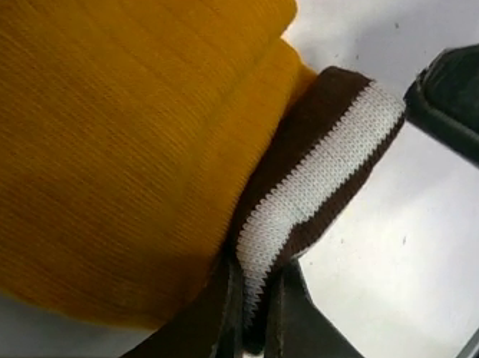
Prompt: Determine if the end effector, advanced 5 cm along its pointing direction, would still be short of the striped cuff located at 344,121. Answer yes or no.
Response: No

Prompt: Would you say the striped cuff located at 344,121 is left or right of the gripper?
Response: Right

